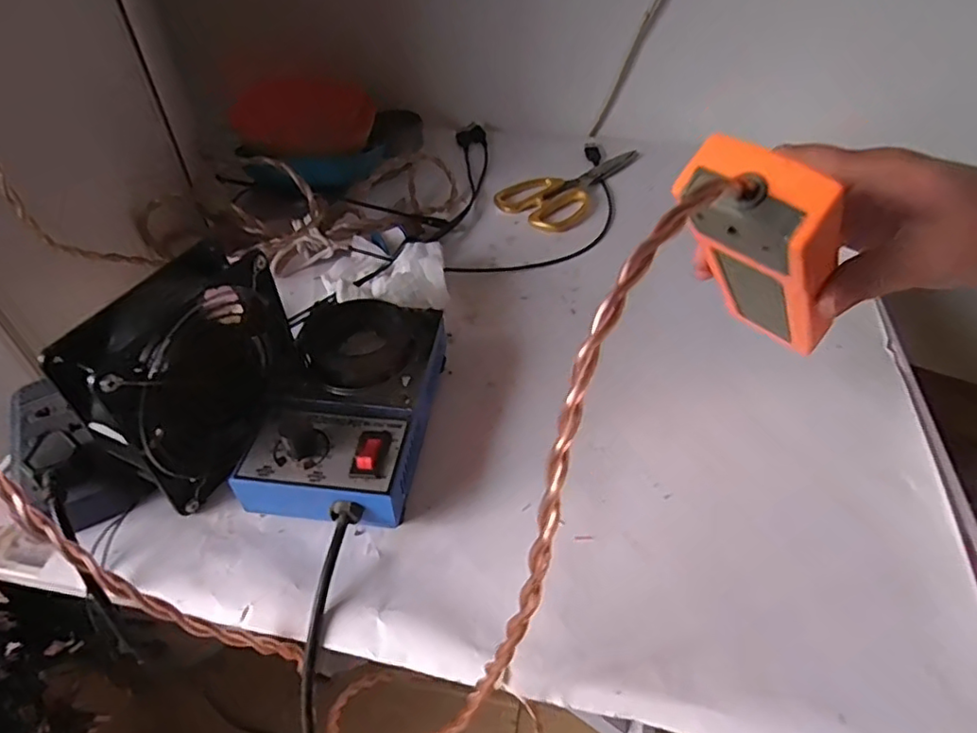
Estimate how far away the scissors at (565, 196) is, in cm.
62.1
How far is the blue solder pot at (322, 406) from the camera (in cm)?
38.4
